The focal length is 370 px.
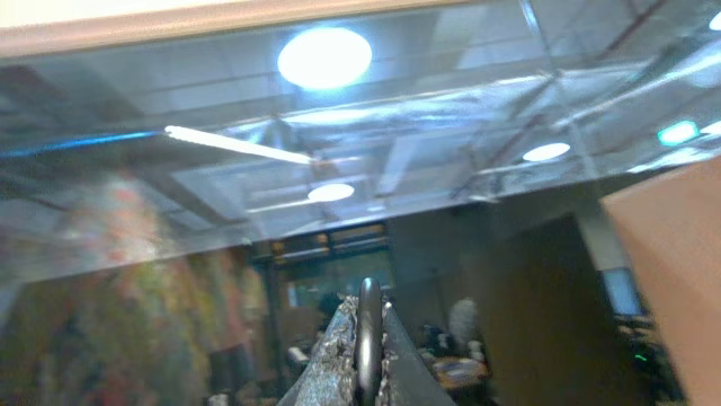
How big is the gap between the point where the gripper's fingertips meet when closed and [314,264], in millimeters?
3475

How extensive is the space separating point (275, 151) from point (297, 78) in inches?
7.13

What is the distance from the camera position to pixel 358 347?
6.9 centimetres

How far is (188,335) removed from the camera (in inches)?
96.66

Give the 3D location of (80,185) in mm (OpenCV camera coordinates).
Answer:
(-630, -36, 824)

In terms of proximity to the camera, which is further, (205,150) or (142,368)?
(142,368)

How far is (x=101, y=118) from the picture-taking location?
2.537 feet

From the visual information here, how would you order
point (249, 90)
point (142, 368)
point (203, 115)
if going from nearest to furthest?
1. point (249, 90)
2. point (203, 115)
3. point (142, 368)

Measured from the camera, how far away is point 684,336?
0.57 metres

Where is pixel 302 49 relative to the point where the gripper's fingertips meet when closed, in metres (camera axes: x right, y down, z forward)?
(-0.109, -0.338, 0.632)

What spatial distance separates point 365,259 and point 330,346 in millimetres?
3321

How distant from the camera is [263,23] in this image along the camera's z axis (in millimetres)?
541

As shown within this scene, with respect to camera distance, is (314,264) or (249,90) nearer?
(249,90)

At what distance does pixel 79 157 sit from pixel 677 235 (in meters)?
1.15

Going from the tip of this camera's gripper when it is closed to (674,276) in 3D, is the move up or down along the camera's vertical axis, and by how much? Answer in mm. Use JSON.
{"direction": "down", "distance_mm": 82}

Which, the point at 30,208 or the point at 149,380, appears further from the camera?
the point at 149,380

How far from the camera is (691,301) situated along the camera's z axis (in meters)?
0.54

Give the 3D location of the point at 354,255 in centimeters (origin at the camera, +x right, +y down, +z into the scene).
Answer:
(-2.7, 49.4, 335.4)

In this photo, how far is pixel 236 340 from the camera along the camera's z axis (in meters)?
2.79

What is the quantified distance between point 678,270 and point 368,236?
2.88 meters

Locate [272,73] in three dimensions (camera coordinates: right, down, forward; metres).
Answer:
(-0.176, -0.263, 0.754)

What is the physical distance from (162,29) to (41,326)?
1.83 meters

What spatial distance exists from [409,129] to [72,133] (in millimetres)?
766

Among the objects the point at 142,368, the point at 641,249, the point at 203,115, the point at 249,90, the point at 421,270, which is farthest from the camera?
the point at 421,270

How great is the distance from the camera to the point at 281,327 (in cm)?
315.1

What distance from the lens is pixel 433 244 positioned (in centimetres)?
310.6

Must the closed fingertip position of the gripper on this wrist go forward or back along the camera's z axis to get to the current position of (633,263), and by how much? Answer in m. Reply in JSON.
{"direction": "forward", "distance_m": 0.535}
